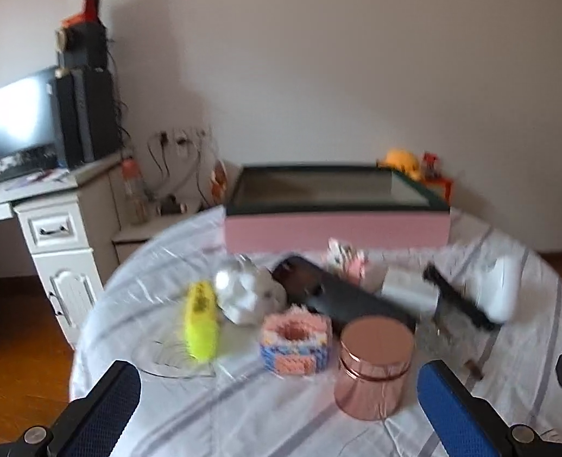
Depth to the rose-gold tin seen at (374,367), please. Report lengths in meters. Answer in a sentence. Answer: The z-distance from the camera to the rose-gold tin seen at (374,367) is 0.164 meters.
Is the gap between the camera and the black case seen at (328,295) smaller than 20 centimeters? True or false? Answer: false
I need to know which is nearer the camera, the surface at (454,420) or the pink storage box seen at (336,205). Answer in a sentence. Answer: Comparing how far the surface at (454,420) and the pink storage box seen at (336,205) are from the camera, the nearer is the surface at (454,420).
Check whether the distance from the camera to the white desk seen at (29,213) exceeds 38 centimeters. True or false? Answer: true
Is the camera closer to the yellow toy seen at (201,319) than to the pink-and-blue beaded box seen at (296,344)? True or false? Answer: false
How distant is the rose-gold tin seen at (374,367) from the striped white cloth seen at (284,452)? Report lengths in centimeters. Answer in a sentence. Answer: The Euclidean distance from the striped white cloth seen at (284,452) to the rose-gold tin seen at (374,367) measures 7.0 centimeters.
